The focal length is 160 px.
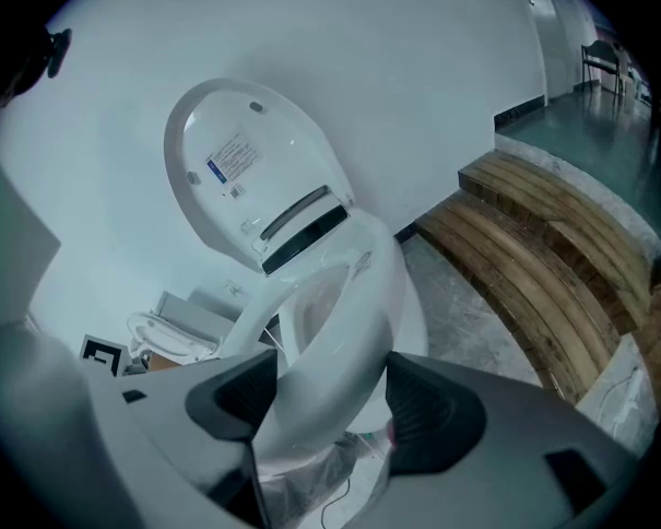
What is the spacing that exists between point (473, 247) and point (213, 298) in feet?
4.147

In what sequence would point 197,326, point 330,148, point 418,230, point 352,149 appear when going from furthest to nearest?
point 418,230
point 197,326
point 352,149
point 330,148

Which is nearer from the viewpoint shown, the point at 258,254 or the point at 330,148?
the point at 330,148

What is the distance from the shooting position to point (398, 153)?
55.8 centimetres

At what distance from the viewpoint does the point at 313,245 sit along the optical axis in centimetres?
44.0

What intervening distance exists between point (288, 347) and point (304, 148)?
511mm

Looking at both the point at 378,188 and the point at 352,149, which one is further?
the point at 378,188

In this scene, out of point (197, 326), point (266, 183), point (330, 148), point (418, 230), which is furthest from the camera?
point (418, 230)

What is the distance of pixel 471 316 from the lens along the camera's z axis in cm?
50.8

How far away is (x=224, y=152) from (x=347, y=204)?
375mm

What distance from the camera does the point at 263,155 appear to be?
0.379 m

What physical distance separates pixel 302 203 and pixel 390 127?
0.435 m

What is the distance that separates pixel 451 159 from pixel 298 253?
829 millimetres

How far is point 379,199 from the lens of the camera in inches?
26.68

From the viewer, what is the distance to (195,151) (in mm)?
333

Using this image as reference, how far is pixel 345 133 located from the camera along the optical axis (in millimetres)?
475

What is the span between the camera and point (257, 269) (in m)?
0.524

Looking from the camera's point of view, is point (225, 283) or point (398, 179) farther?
point (225, 283)

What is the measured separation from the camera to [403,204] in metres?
0.722

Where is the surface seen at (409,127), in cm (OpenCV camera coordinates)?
(29.9, -52.2, 49.1)

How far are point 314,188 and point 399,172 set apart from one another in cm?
41.2

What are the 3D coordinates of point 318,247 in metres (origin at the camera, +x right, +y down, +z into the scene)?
(-0.032, -0.046, 0.444)

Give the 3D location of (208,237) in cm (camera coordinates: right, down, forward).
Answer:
(-35.9, -8.1, 41.7)
